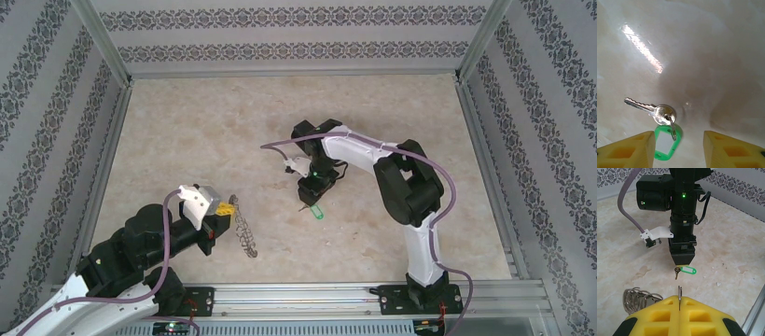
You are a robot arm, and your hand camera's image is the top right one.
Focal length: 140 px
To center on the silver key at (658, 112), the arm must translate left.
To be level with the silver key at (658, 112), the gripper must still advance 0.7 inches.
